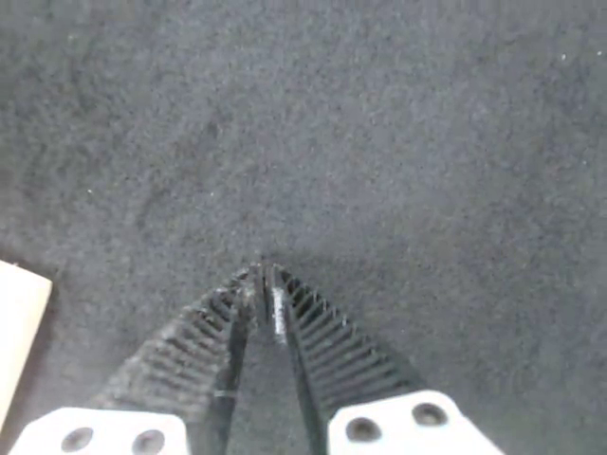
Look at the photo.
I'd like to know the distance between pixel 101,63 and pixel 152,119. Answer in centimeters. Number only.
2.0
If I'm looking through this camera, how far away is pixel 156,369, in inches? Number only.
3.4
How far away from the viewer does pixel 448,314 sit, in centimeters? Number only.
13.5
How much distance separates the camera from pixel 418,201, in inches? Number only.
5.1
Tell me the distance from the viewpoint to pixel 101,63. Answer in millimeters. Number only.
118
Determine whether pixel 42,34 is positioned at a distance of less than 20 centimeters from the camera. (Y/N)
Y
